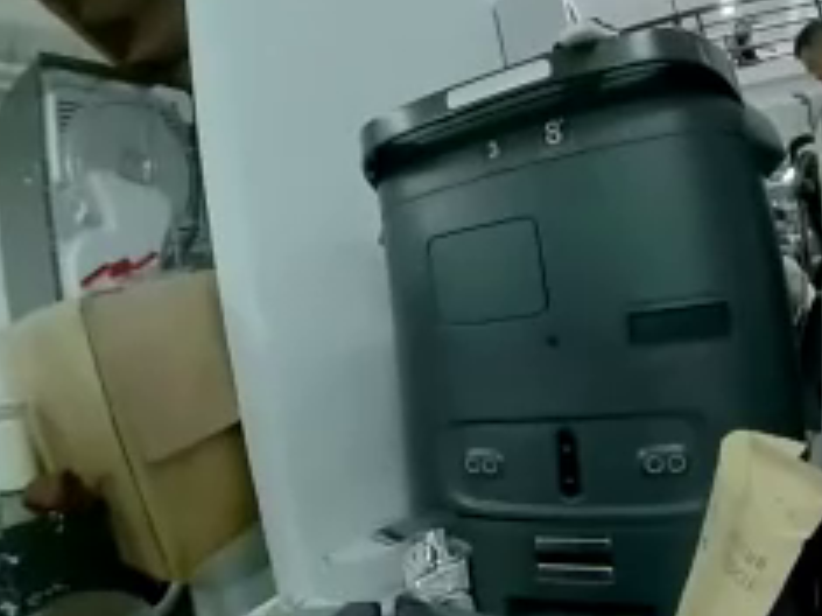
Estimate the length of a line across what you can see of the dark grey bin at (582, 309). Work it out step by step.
True size ≈ 50.7 cm
Edges: (396, 362), (787, 307)
Size in pixels = √((787 - 396)² + (362 - 307)²) = 395 px
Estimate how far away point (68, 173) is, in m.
1.338
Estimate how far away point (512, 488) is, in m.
0.665
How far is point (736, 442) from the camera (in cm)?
24.3
